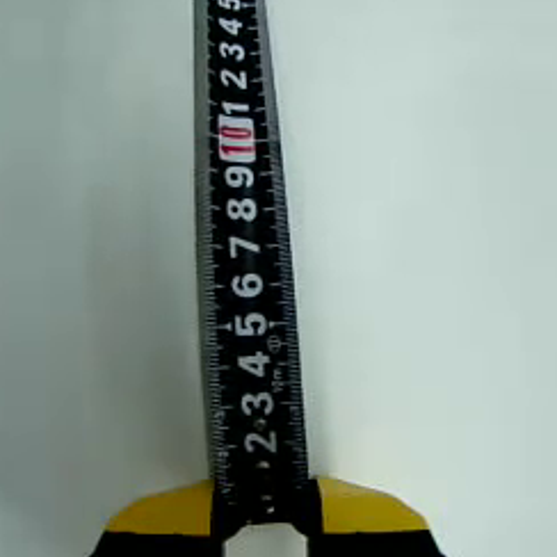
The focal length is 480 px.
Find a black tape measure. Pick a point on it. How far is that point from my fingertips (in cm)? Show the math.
Where the fingertips would meet: at (283, 478), depth ≈ 12.5 cm
Black tape measure: at (247, 281), depth ≈ 12.1 cm
Forward = object depth − fingertip depth = 12.1 − 12.5 = -0.4 cm
Right of the fingertips ≈ -0.9 cm
Down from the fingertips ≈ -5.6 cm
Total distance = √(forward² + right² + down²) = √((-0.4)² + (-0.9)² + (-5.6)²) = 5.7 cm
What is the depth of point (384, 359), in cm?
13.0
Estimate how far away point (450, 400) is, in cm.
12.8
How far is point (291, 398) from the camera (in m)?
0.12
